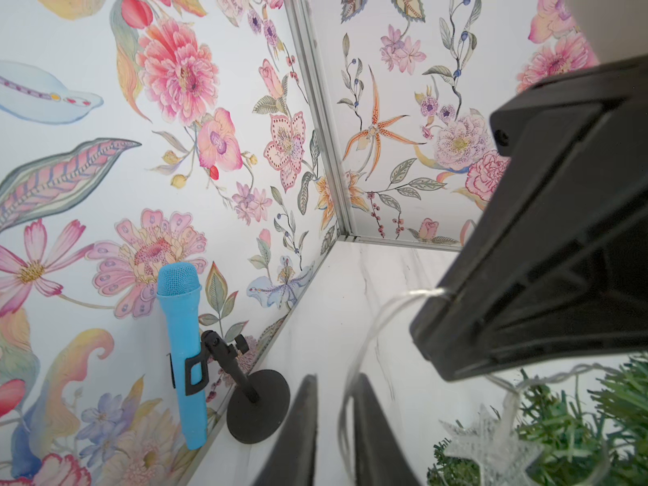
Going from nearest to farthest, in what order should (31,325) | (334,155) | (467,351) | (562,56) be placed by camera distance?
(467,351) → (31,325) → (562,56) → (334,155)

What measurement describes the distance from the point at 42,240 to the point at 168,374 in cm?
23.2

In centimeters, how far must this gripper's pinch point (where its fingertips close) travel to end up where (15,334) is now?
36.3

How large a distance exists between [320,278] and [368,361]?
24.9 cm

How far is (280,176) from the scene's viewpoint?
59.8cm

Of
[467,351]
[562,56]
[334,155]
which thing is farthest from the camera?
[334,155]

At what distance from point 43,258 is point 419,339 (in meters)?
0.385

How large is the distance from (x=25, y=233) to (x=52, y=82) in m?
0.147

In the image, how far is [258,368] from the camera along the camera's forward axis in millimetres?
555

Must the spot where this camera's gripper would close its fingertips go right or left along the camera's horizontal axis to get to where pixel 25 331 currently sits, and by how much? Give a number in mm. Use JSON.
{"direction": "left", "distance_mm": 304}

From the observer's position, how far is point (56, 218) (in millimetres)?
302

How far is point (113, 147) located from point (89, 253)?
0.394ft

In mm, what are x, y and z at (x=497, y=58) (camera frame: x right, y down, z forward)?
(318, -315, 474)

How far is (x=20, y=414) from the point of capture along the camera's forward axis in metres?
0.294

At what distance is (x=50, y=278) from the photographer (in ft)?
0.993

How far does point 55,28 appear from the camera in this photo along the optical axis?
0.941ft

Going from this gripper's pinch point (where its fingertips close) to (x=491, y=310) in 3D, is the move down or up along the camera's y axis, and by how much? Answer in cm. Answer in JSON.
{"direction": "up", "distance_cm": 3.2}

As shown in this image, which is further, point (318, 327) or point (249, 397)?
point (318, 327)

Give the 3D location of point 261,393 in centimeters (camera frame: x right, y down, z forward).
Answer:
(-10.9, 24.6, 48.8)

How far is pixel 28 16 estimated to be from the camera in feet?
0.888

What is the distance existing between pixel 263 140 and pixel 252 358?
1.353 ft

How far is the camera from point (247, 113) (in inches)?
19.88

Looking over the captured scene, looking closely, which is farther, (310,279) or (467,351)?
(310,279)

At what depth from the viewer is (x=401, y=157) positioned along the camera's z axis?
2.185ft

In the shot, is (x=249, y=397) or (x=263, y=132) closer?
(x=249, y=397)

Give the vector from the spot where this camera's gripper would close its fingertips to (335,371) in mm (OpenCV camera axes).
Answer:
(17, 170, 406)

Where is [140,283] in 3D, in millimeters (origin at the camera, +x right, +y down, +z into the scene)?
(-244, 50, 378)
